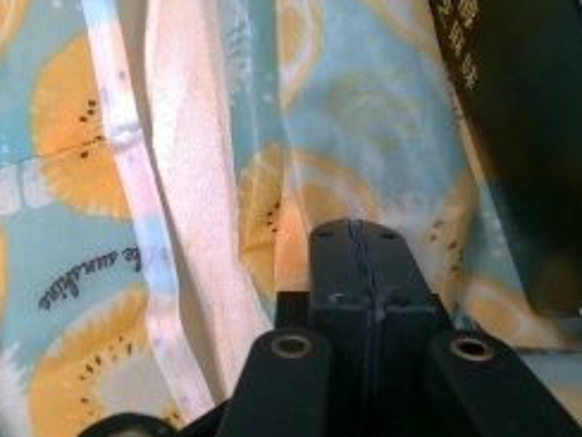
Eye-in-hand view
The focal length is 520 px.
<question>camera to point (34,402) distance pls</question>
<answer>Roughly 11.2 cm</answer>
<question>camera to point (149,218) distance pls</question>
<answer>Roughly 12.1 cm</answer>
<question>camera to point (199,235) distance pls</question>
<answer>Roughly 12.0 cm</answer>
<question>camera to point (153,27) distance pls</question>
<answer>Roughly 13.3 cm</answer>
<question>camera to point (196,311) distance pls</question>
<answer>Roughly 11.5 cm</answer>
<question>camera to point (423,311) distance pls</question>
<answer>Roughly 7.4 cm</answer>
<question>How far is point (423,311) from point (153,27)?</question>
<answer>Roughly 10.1 cm</answer>
